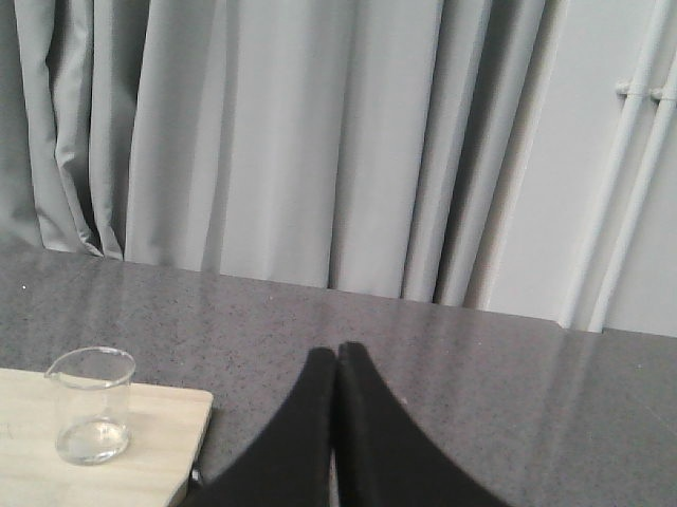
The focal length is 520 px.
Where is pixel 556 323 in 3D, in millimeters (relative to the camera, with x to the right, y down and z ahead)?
(328, 125, 796)

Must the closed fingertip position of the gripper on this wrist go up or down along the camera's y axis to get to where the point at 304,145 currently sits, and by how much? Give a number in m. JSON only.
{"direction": "up", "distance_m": 0.166}

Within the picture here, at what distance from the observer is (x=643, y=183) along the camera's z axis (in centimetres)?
73.7

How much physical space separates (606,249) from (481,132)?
254mm

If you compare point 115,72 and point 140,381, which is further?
point 115,72

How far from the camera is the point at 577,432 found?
510 millimetres

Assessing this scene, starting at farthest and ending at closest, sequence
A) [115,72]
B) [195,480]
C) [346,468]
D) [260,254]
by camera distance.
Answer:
[260,254]
[115,72]
[195,480]
[346,468]

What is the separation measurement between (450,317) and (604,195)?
10.99 inches

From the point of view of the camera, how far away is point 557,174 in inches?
29.51

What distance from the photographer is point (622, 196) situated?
2.462 feet

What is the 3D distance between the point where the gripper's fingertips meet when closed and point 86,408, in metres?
0.282

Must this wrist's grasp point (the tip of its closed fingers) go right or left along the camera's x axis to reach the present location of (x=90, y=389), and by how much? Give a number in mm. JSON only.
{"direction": "left", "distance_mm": 159}

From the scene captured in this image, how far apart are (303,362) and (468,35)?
1.572 ft

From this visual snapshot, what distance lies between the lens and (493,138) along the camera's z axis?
2.429ft

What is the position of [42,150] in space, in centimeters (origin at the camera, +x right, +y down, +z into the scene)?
(-39.4, -12.1, 68.8)

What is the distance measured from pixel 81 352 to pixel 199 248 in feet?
1.401

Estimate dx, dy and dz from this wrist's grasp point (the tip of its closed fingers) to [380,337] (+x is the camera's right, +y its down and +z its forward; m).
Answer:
(0.047, 0.087, 0.526)

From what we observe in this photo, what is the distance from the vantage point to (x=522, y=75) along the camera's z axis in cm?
72.2

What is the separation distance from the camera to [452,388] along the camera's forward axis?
1.809ft

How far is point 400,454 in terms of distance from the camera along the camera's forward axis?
73 mm

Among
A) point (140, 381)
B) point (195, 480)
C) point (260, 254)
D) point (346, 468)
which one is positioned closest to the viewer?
point (346, 468)

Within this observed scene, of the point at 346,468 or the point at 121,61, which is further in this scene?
the point at 121,61

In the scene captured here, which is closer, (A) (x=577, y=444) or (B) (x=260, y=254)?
(A) (x=577, y=444)

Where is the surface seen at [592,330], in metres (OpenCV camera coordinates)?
(0.382, 0.134, 0.795)

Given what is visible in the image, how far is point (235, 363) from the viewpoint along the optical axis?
0.526 meters

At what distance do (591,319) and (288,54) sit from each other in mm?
591

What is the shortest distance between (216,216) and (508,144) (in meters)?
0.443
